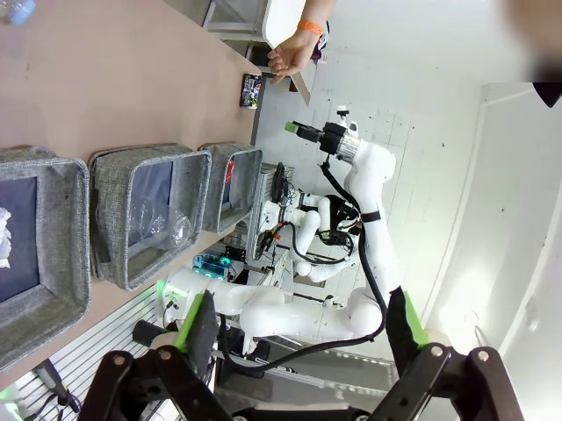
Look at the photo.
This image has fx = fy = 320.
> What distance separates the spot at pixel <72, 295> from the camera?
384 mm.
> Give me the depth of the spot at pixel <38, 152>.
308 mm.
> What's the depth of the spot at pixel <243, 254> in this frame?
2245 mm.
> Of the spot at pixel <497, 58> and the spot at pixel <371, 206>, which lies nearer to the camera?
The spot at pixel <371, 206>.
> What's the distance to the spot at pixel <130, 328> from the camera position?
857 mm.
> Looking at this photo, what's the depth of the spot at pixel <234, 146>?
888 mm.
